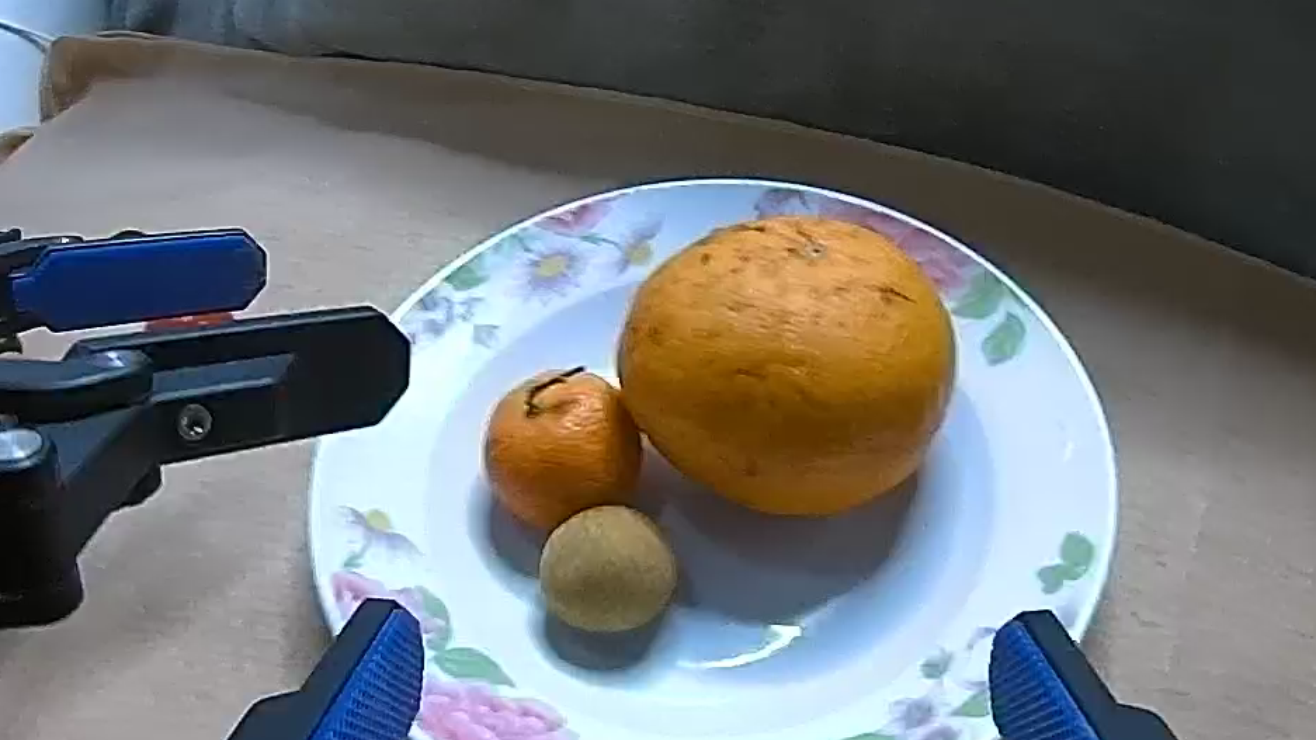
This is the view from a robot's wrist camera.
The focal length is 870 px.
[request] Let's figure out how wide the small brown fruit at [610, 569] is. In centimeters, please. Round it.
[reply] Around 3 cm across.
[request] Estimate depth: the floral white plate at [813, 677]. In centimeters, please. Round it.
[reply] About 17 cm.
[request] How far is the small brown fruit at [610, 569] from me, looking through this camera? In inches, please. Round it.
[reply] Close to 7 in.
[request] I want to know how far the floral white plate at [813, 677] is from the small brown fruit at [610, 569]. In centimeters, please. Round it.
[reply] It comes to 5 cm.
